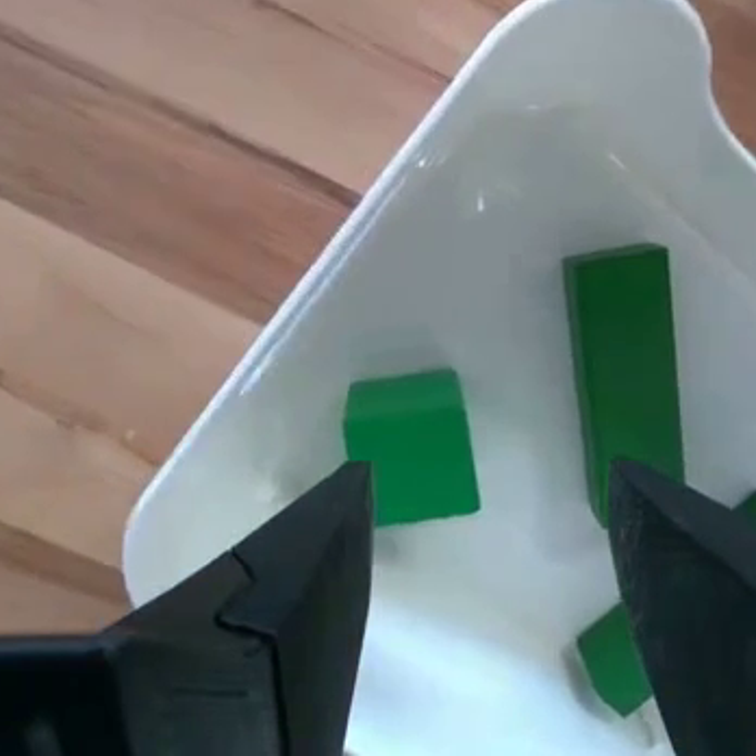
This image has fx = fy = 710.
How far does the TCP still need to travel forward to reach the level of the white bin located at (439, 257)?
Looking down the gripper's axis, the fingertips are behind the white bin located at (439, 257) by 9.6 centimeters.
